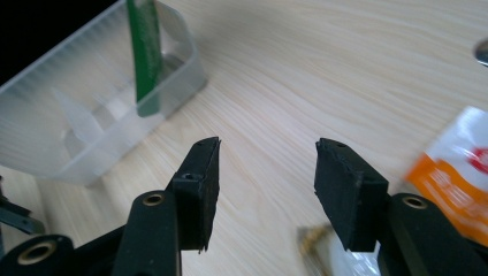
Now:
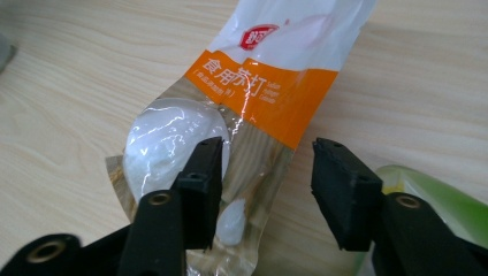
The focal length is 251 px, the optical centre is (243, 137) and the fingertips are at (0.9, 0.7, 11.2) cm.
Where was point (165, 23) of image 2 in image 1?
[362, 102]
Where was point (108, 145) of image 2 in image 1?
[291, 210]
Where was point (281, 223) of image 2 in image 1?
out of view
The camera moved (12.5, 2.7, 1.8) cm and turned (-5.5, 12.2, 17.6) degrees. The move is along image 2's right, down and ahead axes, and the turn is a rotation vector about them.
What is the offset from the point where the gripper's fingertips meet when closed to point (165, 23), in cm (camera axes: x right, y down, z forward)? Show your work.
Match in image 1: (362, 102)
Lens distortion: small
With the camera's turn undone = (362, 102) rotated by (5.5, -12.2, -17.6) degrees = (286, 55)
Parallax in x = 286 - 165 = 121 px
Pixels from centre = 286 - 243 = 43 px
Depth = (focal length × move right - pixels from centre × move ahead) / parallax = (251 × 12.5 - 43 × 1.8) / 121 = (3137.5 - 77.4) / 121 = 3060.1 / 121 = 25.3 cm
Right of the camera ≈ -8.0 cm
Down from the camera ≈ -11.6 cm
Offset = (right, down, depth) - fingertips = (-8.0, -11.6, 25.3) - (0.9, 0.7, 11.2) = (-8.9, -12.3, 14.1) cm
Would closing now pinch that exact spot? no
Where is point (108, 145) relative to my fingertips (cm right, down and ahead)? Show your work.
Match in image 1: (291, 210)
Lens distortion: small
With the camera's turn undone = (291, 210) rotated by (5.5, -12.2, -17.6) degrees = (253, 174)
Parallax in x = 253 - 108 = 145 px
Pixels from centre = 253 - 243 = 10 px
Depth = (focal length × move right - pixels from centre × move ahead) / parallax = (251 × 12.5 - 10 × 1.8) / 145 = (3137.5 - 18) / 145 = 3119.5 / 145 = 21.5 cm
Right of the camera = (x - centre x) × depth / focal length = (108 - 243) × 21.5 / 251 = -11.6 cm
Down from the camera = (y - centre y) × depth / focal length = (145 - 137) × 21.5 / 251 = 0.7 cm
Offset = (right, down, depth) - fingertips = (-11.6, 0.7, 21.5) - (0.9, 0.7, 11.2) = (-12.5, 0.0, 10.3) cm
Would closing now pinch that exact spot? no
